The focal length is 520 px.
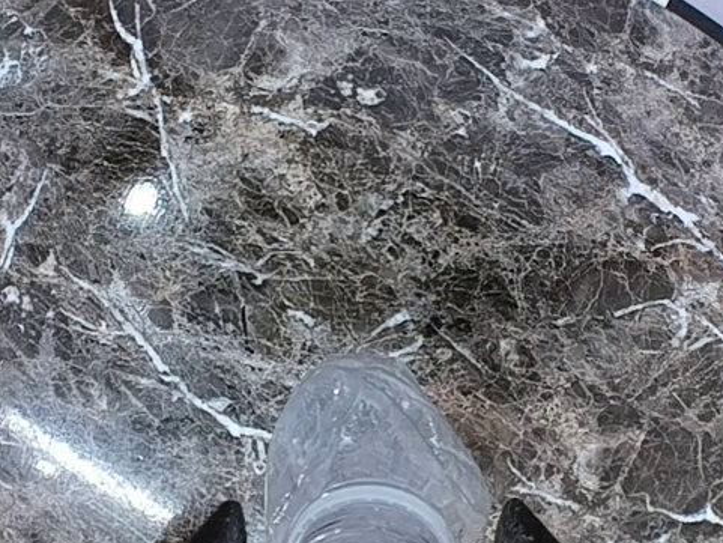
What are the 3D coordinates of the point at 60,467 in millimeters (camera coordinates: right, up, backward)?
(-190, -124, -272)

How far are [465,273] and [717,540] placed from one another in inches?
10.76

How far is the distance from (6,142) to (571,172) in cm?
36.5

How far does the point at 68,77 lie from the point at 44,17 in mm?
63

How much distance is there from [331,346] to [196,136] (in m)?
0.14

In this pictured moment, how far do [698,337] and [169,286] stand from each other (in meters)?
0.33

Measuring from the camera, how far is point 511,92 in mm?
287

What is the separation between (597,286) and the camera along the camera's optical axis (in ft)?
0.92

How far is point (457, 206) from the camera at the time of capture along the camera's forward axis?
28.3cm

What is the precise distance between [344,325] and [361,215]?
0.06m

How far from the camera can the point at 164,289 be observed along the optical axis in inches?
11.00

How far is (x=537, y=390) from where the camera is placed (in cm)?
27.7

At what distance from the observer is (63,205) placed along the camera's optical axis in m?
0.28

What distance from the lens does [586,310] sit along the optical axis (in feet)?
0.92

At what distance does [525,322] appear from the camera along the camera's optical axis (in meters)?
0.28

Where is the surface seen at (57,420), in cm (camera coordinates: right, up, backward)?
(-18.9, -9.3, -27.4)

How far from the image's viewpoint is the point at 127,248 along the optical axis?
11.04 inches

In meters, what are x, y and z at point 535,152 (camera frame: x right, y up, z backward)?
(0.102, 0.069, -0.285)
